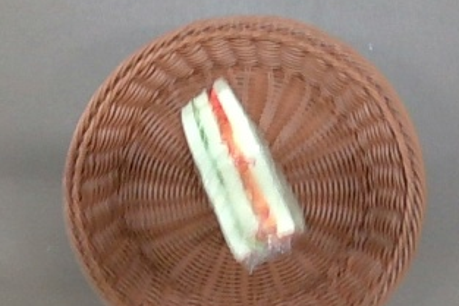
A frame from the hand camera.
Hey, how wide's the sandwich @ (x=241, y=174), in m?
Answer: About 0.055 m
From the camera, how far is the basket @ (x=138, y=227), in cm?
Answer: About 51.7 cm
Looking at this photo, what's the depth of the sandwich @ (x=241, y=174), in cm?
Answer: About 41.4 cm
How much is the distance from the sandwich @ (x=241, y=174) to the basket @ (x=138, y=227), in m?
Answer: About 0.143 m
